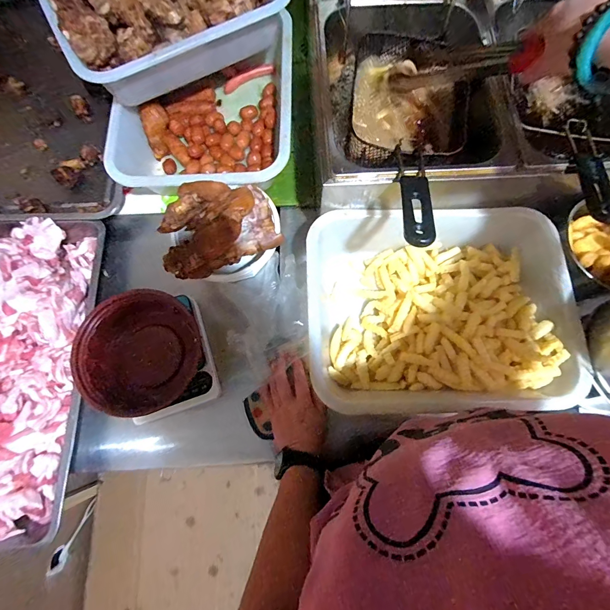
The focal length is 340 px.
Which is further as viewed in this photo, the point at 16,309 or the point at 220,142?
the point at 220,142

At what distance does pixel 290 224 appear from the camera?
0.625 meters

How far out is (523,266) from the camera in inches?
21.41

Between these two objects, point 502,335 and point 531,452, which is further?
point 502,335

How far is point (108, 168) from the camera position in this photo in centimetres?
53.4

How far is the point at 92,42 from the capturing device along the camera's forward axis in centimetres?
47.2

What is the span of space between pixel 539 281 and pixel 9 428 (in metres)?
0.816

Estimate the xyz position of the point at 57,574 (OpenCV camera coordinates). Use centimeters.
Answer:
(-68.3, 74.5, 92.9)

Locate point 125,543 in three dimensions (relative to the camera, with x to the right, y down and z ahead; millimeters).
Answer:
(-577, 768, 1084)

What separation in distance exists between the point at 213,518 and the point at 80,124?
4.006 feet

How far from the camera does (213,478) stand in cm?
120.7

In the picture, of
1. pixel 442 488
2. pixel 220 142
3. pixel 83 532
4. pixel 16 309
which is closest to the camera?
pixel 442 488

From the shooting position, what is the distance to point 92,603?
0.984 m

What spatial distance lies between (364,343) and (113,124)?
549mm

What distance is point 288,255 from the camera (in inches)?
23.44

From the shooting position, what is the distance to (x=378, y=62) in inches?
23.32

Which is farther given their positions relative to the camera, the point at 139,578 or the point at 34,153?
the point at 139,578

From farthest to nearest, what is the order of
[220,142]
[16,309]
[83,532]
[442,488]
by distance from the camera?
[83,532] → [220,142] → [16,309] → [442,488]

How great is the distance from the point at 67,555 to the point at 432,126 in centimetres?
141.4

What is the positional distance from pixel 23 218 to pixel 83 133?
0.207 metres

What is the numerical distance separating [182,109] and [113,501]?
1172 millimetres

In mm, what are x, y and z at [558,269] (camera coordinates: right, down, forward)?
(379, -52, 502)

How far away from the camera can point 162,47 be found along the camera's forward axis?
20.61 inches
